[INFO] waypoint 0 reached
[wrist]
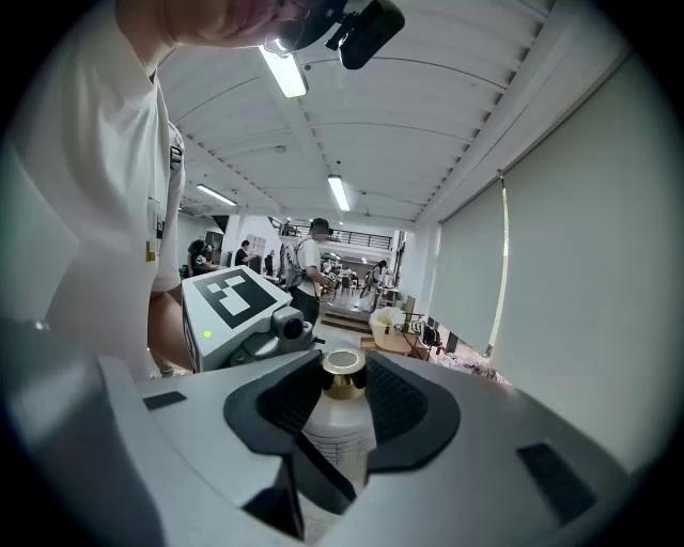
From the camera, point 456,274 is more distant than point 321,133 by 0.5 metres.
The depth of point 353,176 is 2.5 metres.
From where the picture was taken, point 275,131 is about 1.6 metres away.
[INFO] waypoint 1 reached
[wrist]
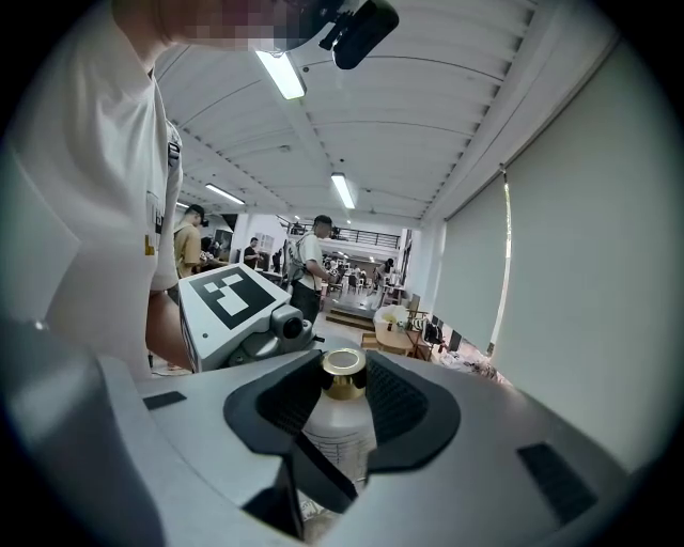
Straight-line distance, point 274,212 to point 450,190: 4.9 metres.
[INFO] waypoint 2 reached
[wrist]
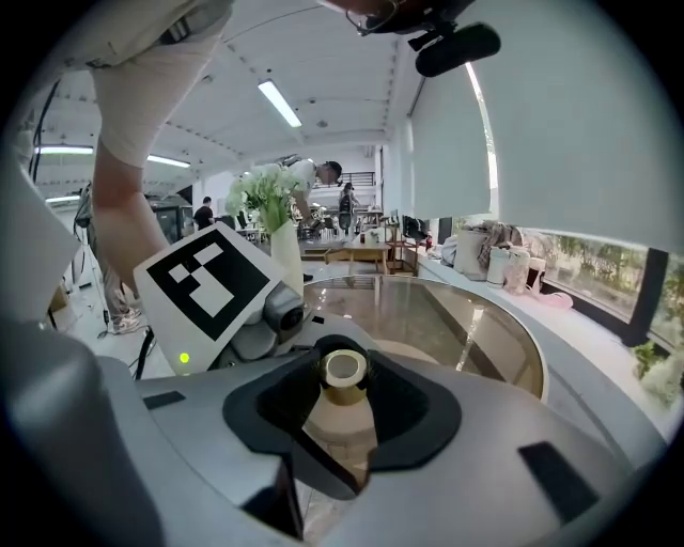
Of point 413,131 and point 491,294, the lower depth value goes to point 491,294.
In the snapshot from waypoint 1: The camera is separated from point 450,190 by 2.0 metres.
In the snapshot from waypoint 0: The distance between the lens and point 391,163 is 2.0 metres.
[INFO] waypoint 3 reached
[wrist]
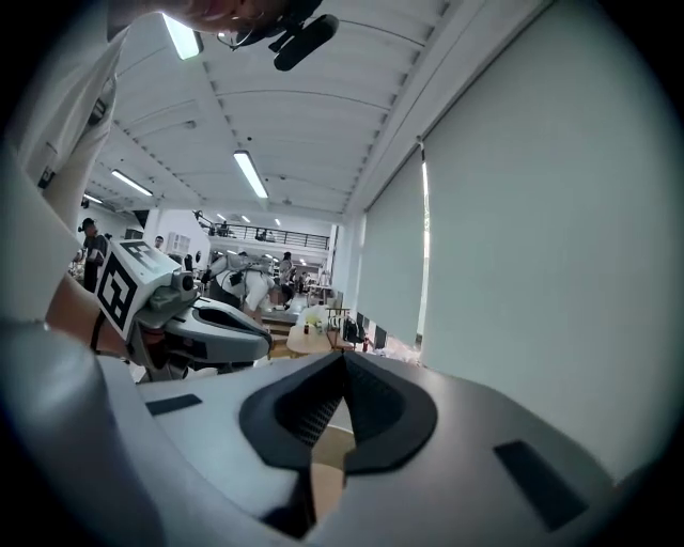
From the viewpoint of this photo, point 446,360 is 0.8 metres away.
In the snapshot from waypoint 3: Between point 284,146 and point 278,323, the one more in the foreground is point 284,146.
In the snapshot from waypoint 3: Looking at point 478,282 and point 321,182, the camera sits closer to point 478,282.
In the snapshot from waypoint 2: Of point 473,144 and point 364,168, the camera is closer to point 473,144.
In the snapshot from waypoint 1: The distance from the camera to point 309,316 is 1.6 metres.
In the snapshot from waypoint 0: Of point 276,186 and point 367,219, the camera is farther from point 367,219.
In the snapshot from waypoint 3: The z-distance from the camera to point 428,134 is 1.1 metres.
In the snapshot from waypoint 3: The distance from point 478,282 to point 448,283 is 0.2 metres.
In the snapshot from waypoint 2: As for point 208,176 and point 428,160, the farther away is point 208,176.
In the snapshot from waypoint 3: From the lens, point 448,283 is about 0.9 metres away.
